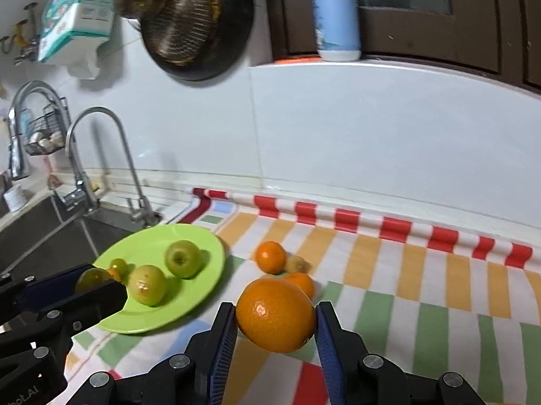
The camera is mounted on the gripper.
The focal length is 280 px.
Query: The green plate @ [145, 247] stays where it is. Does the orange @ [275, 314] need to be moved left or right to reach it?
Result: left
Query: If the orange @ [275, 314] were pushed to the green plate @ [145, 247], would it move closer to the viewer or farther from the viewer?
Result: farther
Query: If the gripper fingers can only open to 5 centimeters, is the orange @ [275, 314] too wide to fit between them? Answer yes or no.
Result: no
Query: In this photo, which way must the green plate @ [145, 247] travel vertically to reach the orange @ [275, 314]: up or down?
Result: down
